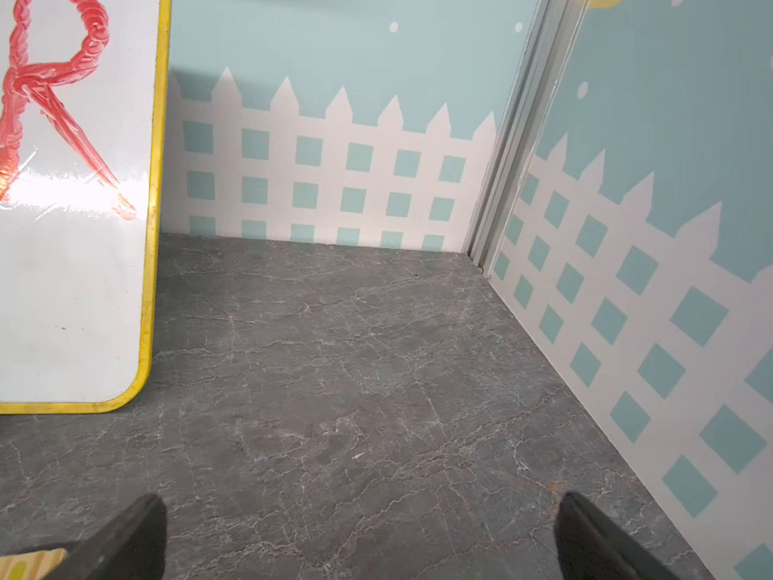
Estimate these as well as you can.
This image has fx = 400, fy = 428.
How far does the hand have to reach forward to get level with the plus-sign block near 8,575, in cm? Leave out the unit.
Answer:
3.5
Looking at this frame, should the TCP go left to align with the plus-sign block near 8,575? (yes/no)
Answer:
yes
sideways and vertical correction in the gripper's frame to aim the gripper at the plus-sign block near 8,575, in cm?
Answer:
left: 14.6 and down: 8.0
